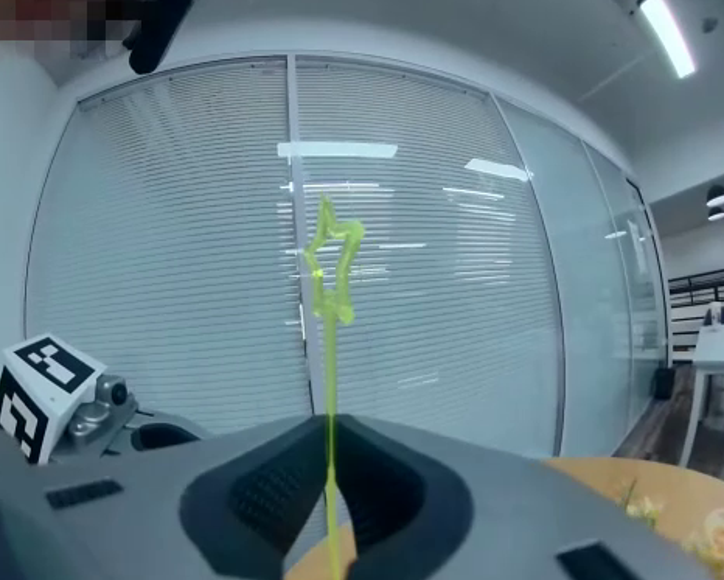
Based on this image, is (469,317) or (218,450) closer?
(218,450)

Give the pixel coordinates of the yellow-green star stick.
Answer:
(330,369)

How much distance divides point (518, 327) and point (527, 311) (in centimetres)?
8.8

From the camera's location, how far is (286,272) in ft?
2.078

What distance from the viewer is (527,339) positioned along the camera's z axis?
2.852 feet

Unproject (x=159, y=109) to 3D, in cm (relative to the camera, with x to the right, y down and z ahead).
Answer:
(-74.2, -71.3, 57.0)

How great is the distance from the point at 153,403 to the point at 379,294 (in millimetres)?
754

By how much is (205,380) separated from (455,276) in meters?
0.849

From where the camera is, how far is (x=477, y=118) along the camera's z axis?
991 mm

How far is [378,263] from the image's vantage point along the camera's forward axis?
72.2 centimetres

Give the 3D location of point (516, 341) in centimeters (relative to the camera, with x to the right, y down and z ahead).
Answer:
(61.3, 19.4, 85.0)

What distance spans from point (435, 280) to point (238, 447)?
0.771 meters

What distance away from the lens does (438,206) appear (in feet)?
2.696

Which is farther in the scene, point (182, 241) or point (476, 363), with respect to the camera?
point (476, 363)

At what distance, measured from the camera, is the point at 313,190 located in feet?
2.272

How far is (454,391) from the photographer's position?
744mm

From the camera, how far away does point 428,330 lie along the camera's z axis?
74.1cm
